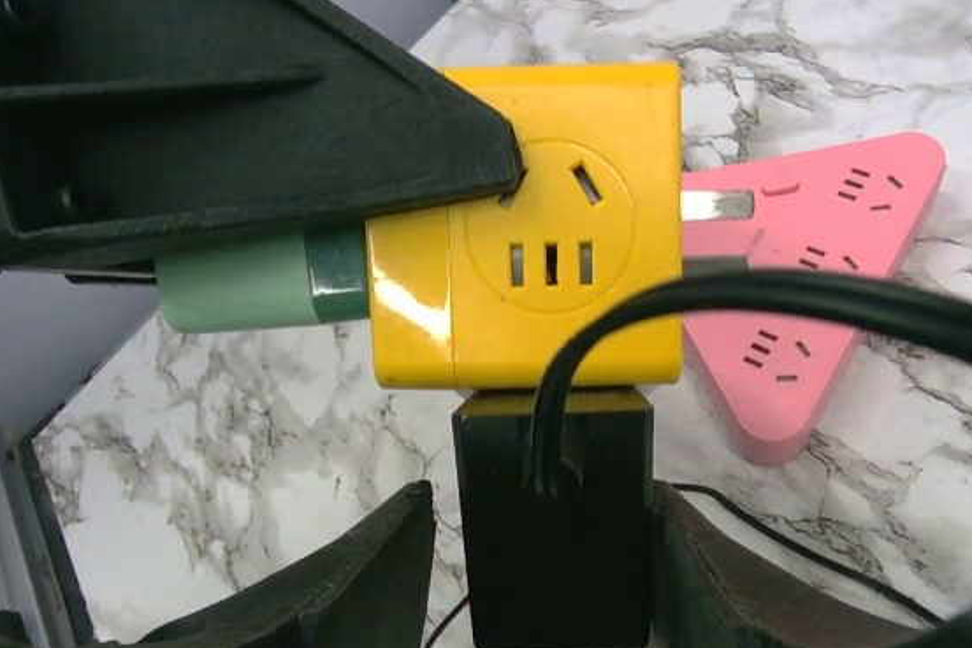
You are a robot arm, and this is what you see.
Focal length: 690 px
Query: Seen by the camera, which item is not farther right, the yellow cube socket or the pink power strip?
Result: the yellow cube socket
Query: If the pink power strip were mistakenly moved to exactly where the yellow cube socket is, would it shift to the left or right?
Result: left
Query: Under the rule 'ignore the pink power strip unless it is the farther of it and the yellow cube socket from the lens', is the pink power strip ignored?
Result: no
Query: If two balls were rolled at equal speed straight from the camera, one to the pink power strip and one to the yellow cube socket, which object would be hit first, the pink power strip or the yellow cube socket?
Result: the yellow cube socket
